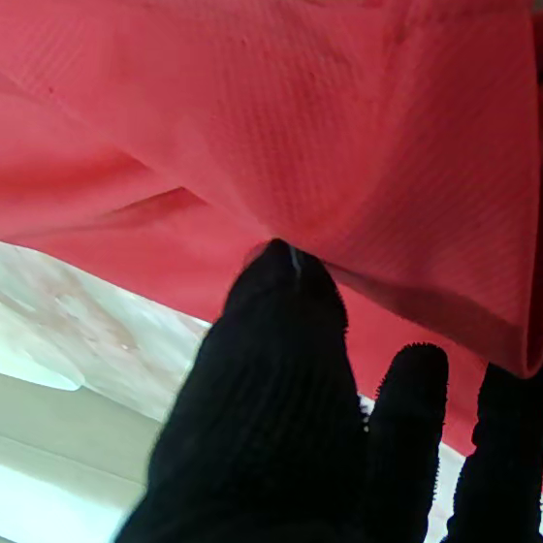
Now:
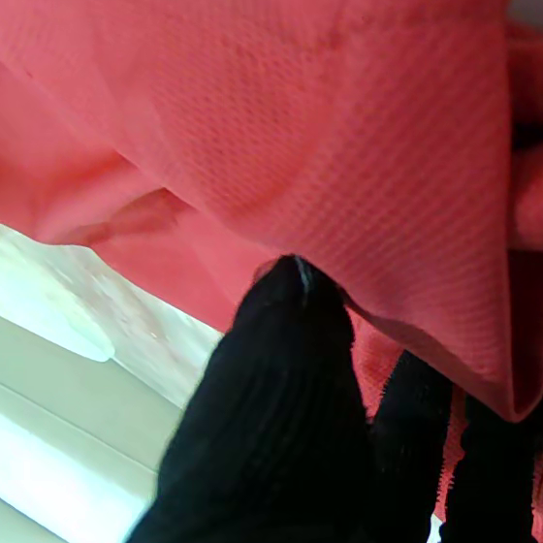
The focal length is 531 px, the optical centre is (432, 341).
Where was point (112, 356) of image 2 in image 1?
[83, 383]
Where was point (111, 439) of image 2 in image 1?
[94, 461]
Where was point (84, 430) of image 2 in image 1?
[66, 456]
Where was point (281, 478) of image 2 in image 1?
on the gripper
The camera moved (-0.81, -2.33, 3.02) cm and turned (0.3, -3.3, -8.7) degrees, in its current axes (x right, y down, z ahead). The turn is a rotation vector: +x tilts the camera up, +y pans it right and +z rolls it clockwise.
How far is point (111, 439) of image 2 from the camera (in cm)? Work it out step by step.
In image 1: (94, 461)
Lens distortion: small
With the camera's turn undone = (94, 461) rotated by (-0.3, 3.3, 8.7) degrees = (121, 411)
Parallax in y = 411 - 439 = -28 px
Pixels from centre = 411 - 341 = 70 px
Depth = (focal length × move down - pixels from centre × move ahead) / parallax = (531 × (-2.33) - 70 × 3.02) / (-28) = (-1237.23 - 211.4) / (-28) = -1448.63 / (-28) = 51.7 cm
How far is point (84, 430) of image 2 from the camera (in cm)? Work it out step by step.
In image 1: (66, 456)
Lens distortion: small
With the camera's turn undone = (66, 456) rotated by (-0.3, 3.3, 8.7) degrees = (96, 402)
Parallax in y = 402 - 430 = -28 px
Pixels from centre = 402 - 341 = 61 px
Depth = (focal length × move down - pixels from centre × move ahead) / parallax = (531 × (-2.33) - 61 × 3.02) / (-28) = (-1237.23 - 184.22) / (-28) = -1421.45 / (-28) = 50.8 cm
